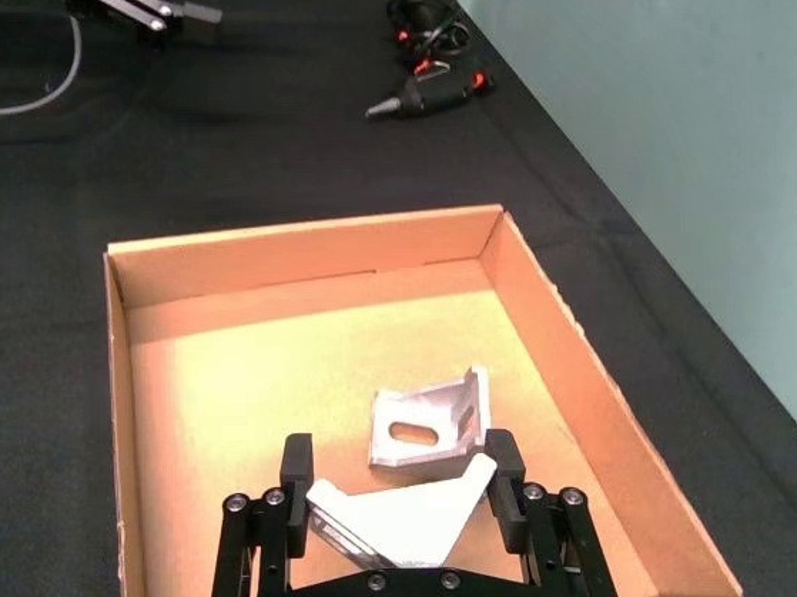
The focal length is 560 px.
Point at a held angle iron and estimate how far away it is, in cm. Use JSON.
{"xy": [394, 522], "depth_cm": 13.6}
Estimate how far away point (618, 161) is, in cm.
74.4
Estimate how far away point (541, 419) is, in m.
0.273
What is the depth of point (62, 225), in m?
0.296
